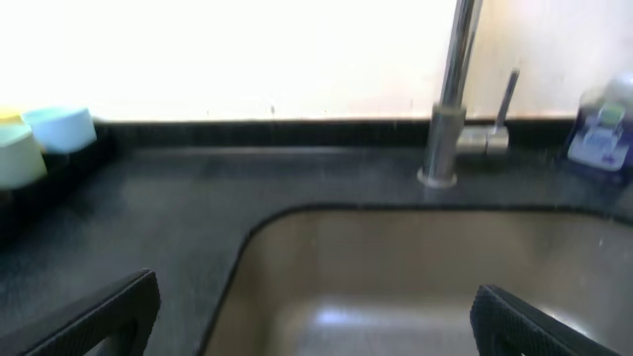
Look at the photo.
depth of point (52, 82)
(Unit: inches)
18.7 in
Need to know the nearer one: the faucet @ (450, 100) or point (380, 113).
the faucet @ (450, 100)
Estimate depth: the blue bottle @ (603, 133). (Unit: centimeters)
38.9 cm
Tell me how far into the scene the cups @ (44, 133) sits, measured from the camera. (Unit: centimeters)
41.6 cm
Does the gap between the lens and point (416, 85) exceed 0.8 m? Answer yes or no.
no
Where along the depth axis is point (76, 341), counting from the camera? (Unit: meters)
0.066 m
